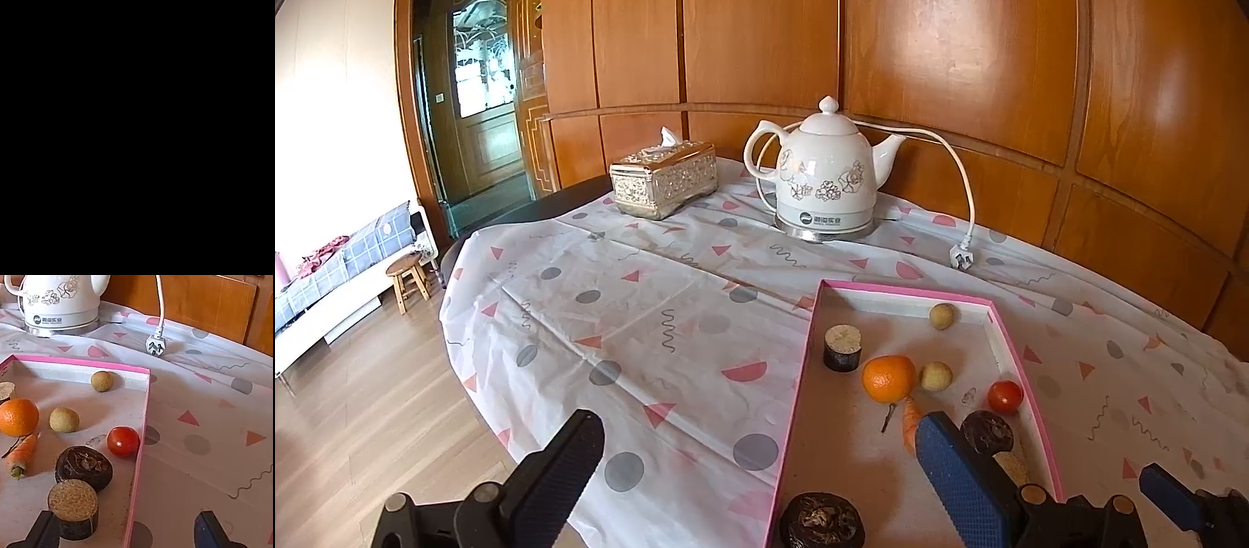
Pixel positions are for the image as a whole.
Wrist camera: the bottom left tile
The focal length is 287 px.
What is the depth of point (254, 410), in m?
0.356
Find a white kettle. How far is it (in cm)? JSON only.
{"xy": [61, 287], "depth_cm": 43.2}
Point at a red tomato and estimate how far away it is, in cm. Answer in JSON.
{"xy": [122, 441], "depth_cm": 24.7}
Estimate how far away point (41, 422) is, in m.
0.289
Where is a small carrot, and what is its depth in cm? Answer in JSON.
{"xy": [24, 456], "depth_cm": 22.5}
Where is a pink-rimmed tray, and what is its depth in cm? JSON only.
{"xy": [128, 524], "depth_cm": 17.5}
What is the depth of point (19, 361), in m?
0.352
